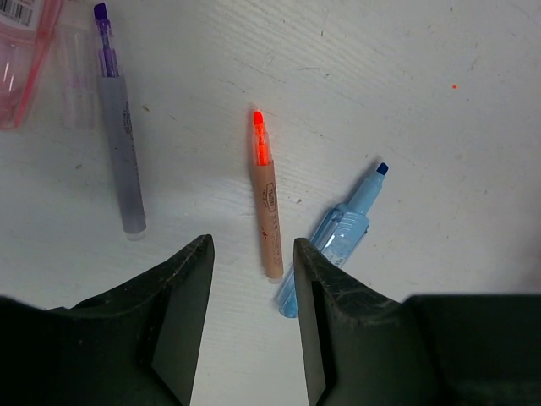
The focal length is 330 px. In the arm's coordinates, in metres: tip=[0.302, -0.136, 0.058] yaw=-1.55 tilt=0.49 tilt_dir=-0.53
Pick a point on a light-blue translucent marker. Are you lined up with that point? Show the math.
Light-blue translucent marker: pixel (335, 241)
Where the gripper would land: (235, 204)
Error right in the image: about 0.055 m
Error up in the image: about -0.025 m
Image right, in the arm's axes = (cos(yaw), sin(yaw)) = (cos(-1.55), sin(-1.55)) = (0.021, -1.000)
Image up, in the arm's axes = (-sin(yaw), cos(yaw)) = (1.000, 0.021)
Move = error right * image right + error up * image up = 0.055 * (0.021, -1.000) + (-0.025) * (1.000, 0.021) = (-0.024, -0.056) m
New position = tip + move = (0.302, -0.136) + (-0.024, -0.056) = (0.278, -0.192) m
Distance to move = sqrt((-0.024)^2 + (-0.056)^2) = 0.061 m
Lined up (within 0.02 m)? 0.061 >= 0.02, so no
